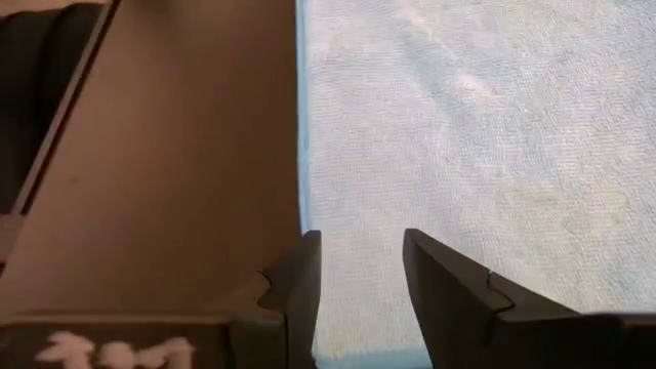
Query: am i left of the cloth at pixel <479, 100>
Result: yes
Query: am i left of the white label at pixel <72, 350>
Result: no
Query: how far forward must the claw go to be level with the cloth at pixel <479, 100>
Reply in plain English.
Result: Projected onto the approach axis, the distance from the fingertips to the cloth at pixel <479, 100> comes to 8.5 cm.
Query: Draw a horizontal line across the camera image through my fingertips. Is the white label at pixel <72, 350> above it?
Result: No.
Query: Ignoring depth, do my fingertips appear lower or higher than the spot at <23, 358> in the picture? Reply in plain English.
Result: The fingertips are higher in the picture.
